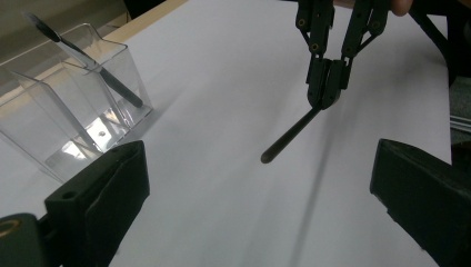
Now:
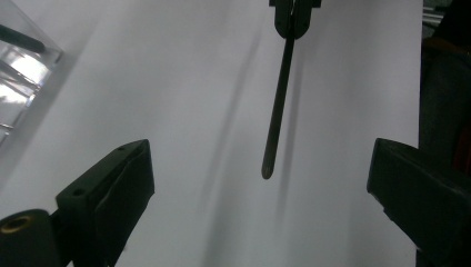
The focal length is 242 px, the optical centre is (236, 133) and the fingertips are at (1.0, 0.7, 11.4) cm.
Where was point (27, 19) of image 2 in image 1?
[140, 82]
